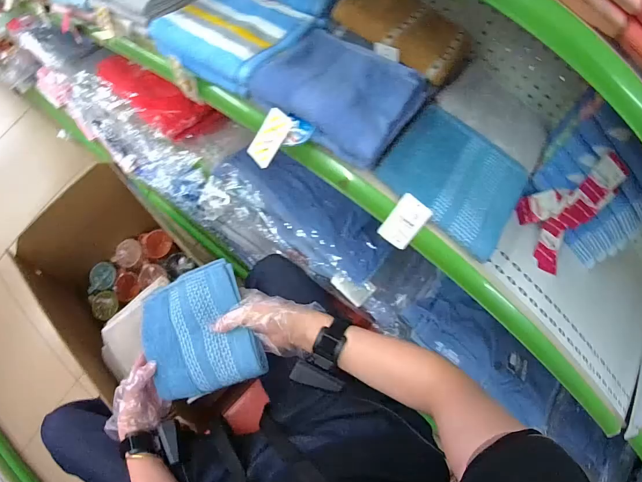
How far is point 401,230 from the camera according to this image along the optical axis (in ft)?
1.49

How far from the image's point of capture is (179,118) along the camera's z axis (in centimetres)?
70.4

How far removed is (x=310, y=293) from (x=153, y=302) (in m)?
0.29

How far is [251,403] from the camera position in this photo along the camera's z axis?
0.56 meters

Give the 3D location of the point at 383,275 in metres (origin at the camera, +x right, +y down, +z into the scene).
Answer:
(0.119, 0.064, 0.667)

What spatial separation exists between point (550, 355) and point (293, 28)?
596 mm

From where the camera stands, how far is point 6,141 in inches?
44.25

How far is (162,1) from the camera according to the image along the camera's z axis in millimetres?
426

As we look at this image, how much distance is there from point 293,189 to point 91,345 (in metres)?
0.67

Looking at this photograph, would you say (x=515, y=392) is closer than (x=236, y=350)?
No

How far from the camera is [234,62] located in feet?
1.32

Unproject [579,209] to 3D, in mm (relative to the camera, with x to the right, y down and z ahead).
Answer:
(384, -50, 424)

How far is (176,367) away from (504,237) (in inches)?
19.73

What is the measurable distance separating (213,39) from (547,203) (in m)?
0.53

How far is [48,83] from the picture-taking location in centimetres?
97.4

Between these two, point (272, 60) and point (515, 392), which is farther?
point (515, 392)

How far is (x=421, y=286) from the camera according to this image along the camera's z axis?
67.9 cm

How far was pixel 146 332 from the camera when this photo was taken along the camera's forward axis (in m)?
0.47

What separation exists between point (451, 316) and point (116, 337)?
0.68 metres

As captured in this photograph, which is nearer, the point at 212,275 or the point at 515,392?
the point at 212,275

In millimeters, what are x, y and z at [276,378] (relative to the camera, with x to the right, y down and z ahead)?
(-71, 235, 579)
